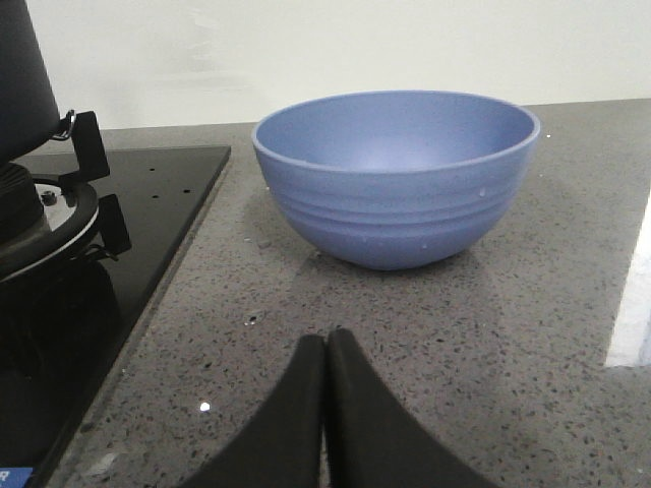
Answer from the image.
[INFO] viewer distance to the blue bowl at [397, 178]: 8.0in.
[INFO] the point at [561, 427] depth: 7.0in.
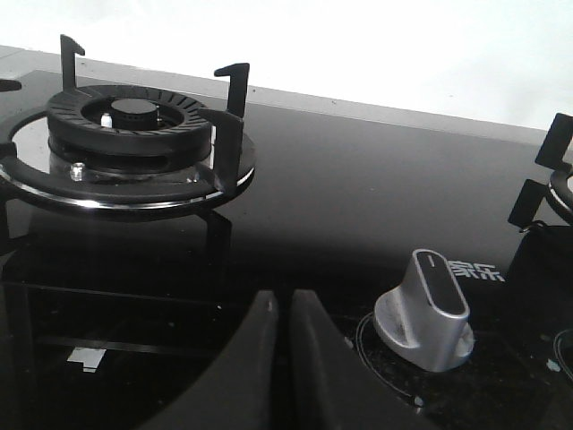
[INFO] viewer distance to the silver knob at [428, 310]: 6.6in.
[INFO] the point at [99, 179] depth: 10.7in.
